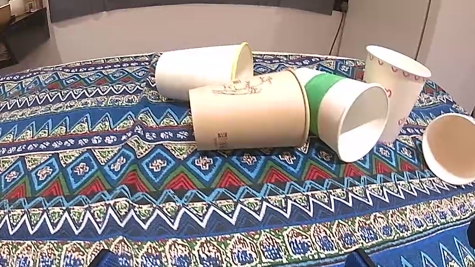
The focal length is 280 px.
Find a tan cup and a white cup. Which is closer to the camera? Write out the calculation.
Tan cup: at (260, 111), depth ≈ 20.2 cm
White cup: at (181, 70), depth ≈ 26.1 cm
Comparison: 20.2 < 26.1
Closer to the camera: tan cup
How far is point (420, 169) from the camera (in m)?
0.242
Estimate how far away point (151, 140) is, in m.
0.244
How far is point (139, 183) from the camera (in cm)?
20.1
